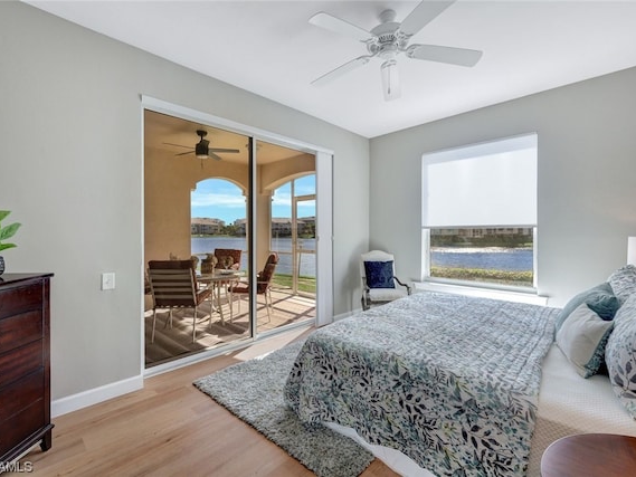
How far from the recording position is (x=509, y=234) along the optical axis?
369 cm

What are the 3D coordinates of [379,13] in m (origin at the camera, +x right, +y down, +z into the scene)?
(0.44, -1.60, 2.10)

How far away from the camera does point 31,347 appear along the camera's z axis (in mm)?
1662

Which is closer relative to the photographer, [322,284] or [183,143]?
[183,143]

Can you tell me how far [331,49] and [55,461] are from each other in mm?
3411

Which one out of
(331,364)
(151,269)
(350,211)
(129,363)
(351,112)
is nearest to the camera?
(331,364)

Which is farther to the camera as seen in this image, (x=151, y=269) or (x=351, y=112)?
(x=351, y=112)

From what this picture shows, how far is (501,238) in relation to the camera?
148 inches

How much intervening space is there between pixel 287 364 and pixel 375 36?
9.32ft

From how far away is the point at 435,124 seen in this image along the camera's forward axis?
164 inches

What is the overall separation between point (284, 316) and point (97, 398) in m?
2.18

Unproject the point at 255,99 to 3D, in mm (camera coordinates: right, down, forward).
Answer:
(-712, -1572, 3342)

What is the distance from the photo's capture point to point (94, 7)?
2039mm

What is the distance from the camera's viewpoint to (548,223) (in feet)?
10.9

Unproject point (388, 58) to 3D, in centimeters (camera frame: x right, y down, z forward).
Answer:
(54, -139, 228)

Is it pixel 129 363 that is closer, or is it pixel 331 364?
pixel 331 364

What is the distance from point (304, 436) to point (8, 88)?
296cm

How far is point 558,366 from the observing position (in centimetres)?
156

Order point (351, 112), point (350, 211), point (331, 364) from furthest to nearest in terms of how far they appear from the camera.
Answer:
1. point (350, 211)
2. point (351, 112)
3. point (331, 364)

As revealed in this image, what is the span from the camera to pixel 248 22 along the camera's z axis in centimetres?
220

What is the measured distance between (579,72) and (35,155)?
472 centimetres

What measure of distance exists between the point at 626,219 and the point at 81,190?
4.81 metres

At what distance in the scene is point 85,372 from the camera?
2.22m
